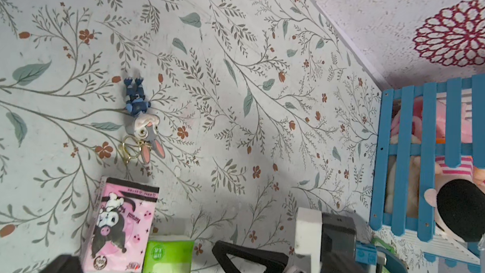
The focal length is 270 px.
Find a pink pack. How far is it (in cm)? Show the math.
Pixel: (122, 223)
Edge pixels: (91, 222), (149, 235)
Span in the image = √((149 − 91)² + (235 − 222)²) = 59 px
Real span ≈ 5.4 cm
Depth = focal length × real span / span in the image = 270 × 5.4 / 59 = 24.7 cm
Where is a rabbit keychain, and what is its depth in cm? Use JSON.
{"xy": [141, 120], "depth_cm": 26.0}
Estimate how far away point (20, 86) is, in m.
0.221
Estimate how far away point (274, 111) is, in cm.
41.2
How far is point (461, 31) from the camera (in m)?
0.505
